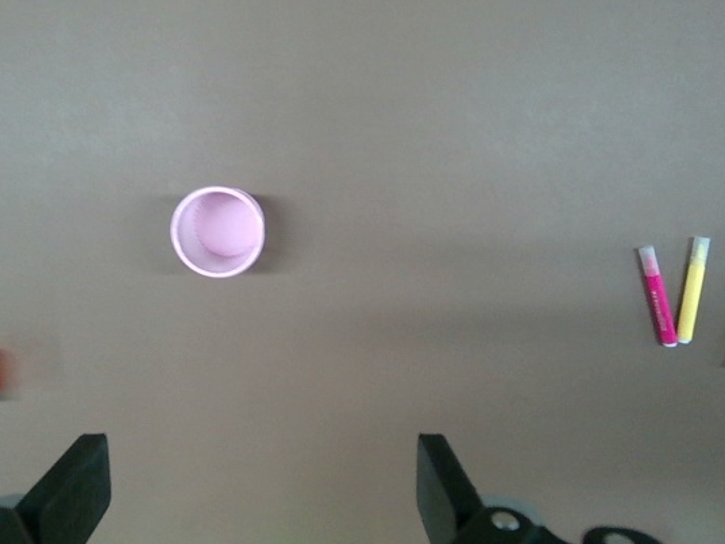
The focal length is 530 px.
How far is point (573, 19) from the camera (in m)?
0.576
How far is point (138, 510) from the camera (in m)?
0.673
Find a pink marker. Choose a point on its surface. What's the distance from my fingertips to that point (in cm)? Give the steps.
Where the fingertips would meet: pixel (263, 468), depth ≈ 16.4 cm
Pink marker: pixel (656, 294), depth ≈ 62.6 cm
Forward = object depth − fingertip depth = 62.6 − 16.4 = 46.2 cm
Right of the fingertips ≈ 44.5 cm
Down from the fingertips ≈ -3.2 cm
Straight-line distance = √(forward² + right² + down²) = √(46.2² + 44.5² + (-3.2)²) = 64.2 cm
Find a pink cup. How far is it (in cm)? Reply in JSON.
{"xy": [219, 232], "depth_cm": 60.5}
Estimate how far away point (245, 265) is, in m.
0.522
